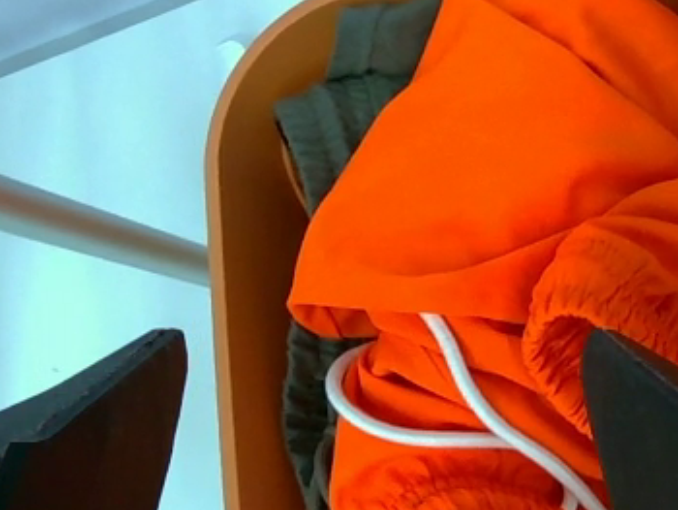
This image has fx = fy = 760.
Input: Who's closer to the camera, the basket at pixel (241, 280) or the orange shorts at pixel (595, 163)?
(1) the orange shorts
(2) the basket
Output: 1
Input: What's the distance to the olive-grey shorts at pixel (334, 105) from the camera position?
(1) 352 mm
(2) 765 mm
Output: 1
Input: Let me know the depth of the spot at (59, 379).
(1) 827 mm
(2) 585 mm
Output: 2
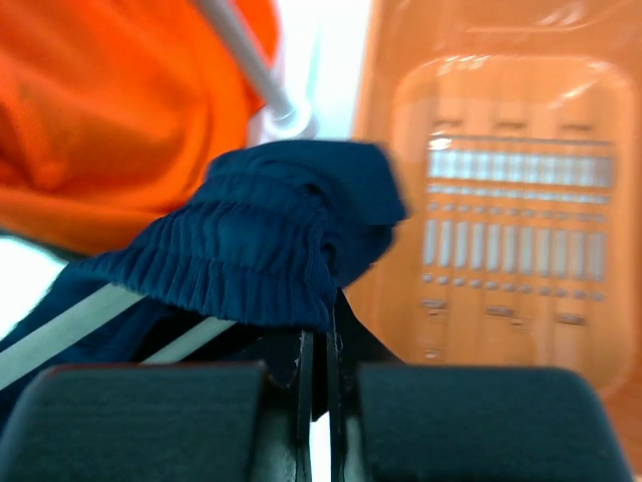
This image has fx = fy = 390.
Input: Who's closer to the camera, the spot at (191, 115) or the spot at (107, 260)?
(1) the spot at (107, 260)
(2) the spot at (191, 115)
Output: 1
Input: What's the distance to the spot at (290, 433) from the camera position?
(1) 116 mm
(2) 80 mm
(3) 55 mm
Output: 3
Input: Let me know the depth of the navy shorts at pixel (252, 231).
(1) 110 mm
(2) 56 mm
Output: 1
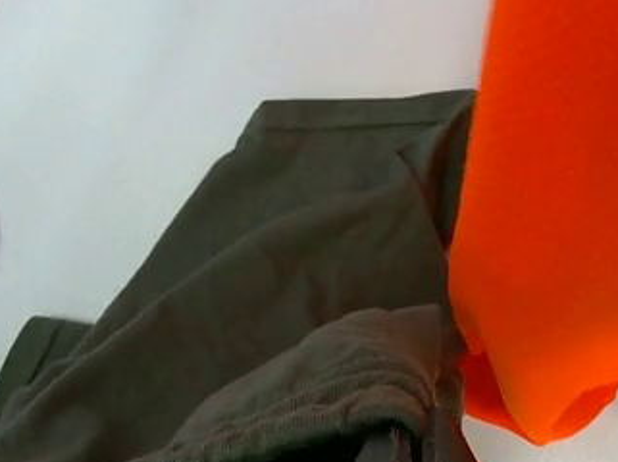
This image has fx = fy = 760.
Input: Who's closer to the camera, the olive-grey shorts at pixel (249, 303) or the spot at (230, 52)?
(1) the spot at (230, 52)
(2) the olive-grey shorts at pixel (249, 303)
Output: 2
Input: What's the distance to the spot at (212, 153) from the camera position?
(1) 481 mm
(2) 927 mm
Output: 1
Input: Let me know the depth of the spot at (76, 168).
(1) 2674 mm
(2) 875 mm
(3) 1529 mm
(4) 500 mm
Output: 4
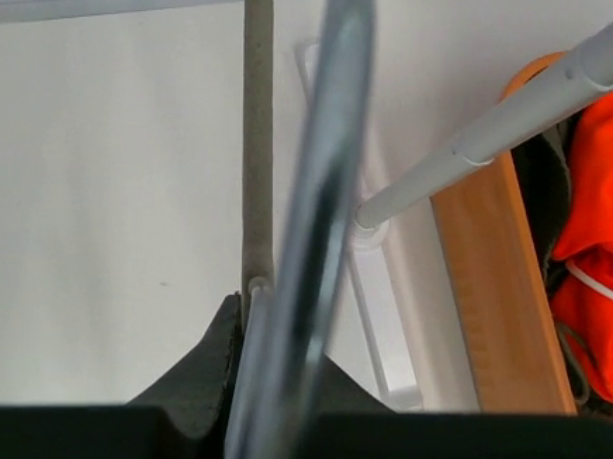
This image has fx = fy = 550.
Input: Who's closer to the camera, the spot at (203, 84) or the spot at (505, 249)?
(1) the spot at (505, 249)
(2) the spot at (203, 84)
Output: 1
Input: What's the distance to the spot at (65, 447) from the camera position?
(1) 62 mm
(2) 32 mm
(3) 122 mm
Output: 2
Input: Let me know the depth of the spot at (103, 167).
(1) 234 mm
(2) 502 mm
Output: 2
